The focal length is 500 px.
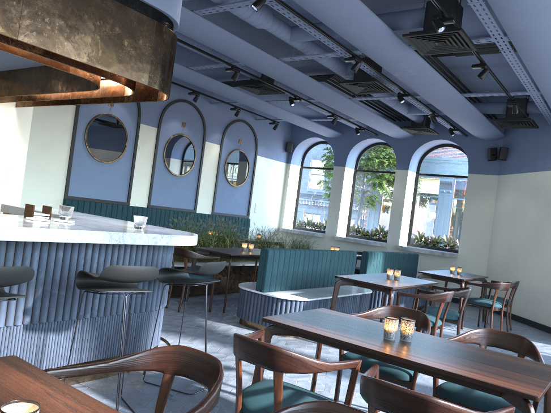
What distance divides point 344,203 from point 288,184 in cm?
166

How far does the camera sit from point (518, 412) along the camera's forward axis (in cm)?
273

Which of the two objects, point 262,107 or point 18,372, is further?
point 262,107

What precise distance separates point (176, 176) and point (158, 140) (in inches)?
33.9

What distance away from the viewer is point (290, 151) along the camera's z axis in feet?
42.5

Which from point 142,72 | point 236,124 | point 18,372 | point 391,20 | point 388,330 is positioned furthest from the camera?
point 236,124

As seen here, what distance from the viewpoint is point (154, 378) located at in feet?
12.5

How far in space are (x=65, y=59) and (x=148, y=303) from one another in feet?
6.20

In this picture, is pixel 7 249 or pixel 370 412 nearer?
pixel 370 412

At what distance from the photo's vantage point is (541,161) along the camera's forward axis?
8.83 meters

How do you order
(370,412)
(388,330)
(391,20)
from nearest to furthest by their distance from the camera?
(370,412), (388,330), (391,20)

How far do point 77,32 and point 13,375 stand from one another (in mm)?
2484

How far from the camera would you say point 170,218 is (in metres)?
9.99

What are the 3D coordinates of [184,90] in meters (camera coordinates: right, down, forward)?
(-1.82, -2.32, 10.05)

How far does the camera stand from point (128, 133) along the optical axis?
9.08 metres

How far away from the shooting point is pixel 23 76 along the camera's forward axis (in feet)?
16.5

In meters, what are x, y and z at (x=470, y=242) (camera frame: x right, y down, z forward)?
(3.99, 0.74, 10.27)

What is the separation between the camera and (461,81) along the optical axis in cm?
825

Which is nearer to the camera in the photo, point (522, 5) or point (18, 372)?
point (18, 372)

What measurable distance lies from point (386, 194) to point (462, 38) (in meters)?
7.01

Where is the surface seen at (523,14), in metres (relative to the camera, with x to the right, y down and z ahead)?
(2.19, -1.69, 4.44)

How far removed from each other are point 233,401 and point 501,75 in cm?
656

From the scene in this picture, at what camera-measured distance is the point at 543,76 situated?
6.01 m
